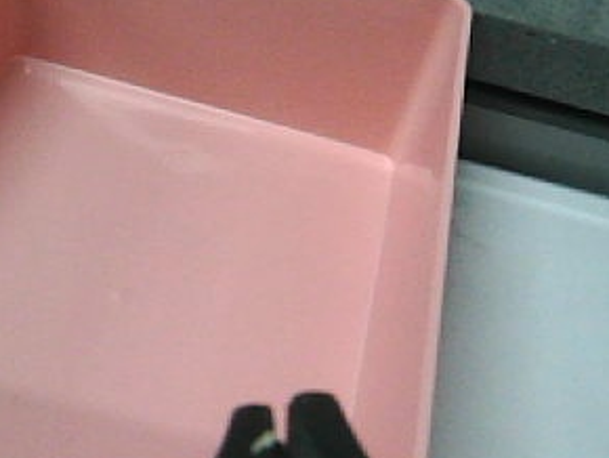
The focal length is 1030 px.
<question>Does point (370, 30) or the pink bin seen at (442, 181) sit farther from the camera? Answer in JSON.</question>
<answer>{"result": "point (370, 30)"}</answer>
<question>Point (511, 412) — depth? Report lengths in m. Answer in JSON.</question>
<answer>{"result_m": 0.457}</answer>
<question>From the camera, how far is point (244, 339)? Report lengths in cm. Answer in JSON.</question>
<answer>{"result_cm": 44.7}</answer>
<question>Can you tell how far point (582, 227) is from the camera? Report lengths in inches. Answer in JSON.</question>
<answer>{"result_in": 22.0}</answer>
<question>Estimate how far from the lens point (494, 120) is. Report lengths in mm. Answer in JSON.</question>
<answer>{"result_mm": 563}</answer>
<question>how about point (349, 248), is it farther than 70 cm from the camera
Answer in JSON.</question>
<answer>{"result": false}</answer>
